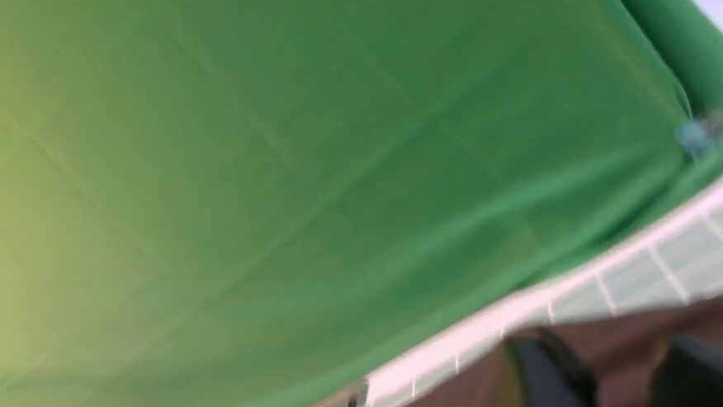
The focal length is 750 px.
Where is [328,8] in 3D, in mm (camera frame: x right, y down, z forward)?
(-29, -172, 660)

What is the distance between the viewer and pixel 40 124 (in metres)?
0.76

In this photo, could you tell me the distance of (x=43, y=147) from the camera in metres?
0.76

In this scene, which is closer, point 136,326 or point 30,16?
point 30,16

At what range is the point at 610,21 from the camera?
62.8cm

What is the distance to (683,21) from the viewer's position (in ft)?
2.11

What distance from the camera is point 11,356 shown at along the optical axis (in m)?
0.87

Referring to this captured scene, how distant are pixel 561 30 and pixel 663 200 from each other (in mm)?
172

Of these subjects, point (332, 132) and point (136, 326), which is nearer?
point (332, 132)

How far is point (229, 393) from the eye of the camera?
83.2cm

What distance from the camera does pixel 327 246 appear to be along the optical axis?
2.428 ft

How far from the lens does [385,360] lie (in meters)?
0.77

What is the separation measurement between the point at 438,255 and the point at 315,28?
24.1 centimetres

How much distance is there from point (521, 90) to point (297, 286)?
0.29 m

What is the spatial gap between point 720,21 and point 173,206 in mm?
762

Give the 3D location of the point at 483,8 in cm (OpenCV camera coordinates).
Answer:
(10.2, -16.4, 63.8)

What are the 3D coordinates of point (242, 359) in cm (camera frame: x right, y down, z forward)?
(-13.0, 17.0, 81.0)

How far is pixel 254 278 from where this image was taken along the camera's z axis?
0.77 metres

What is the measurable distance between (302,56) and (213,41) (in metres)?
0.09

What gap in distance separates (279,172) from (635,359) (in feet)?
1.17

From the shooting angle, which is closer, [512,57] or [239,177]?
[512,57]
